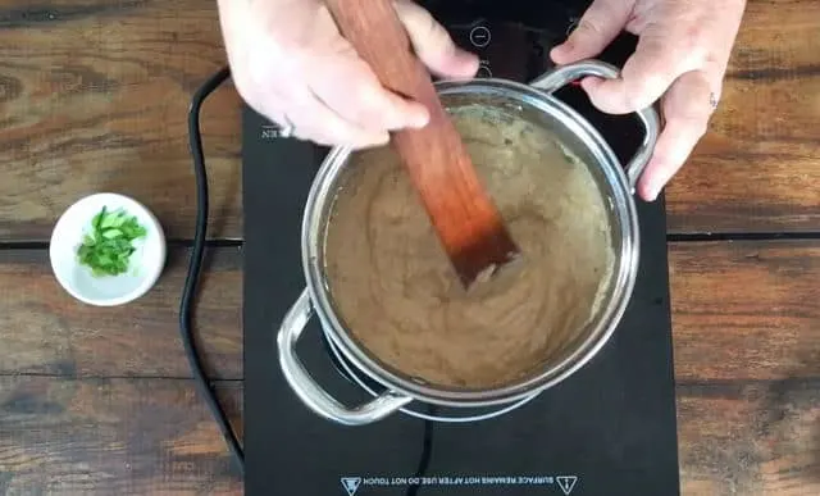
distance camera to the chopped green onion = 107 centimeters
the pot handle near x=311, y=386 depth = 95 centimeters
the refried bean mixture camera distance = 98 centimeters
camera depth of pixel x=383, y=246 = 98 centimeters
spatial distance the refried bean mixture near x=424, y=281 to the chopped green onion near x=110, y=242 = 24 centimeters
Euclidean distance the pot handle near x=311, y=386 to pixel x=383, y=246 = 10 centimeters
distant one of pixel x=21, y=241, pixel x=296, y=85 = Pixel x=21, y=241
